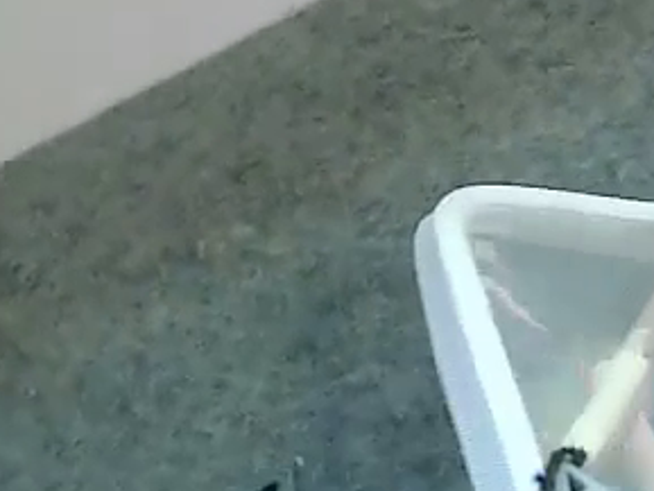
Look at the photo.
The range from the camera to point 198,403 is 388 mm.
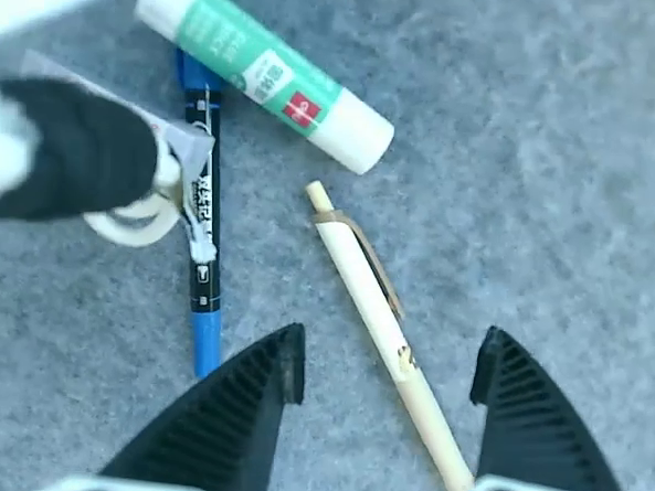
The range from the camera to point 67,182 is 92 mm.
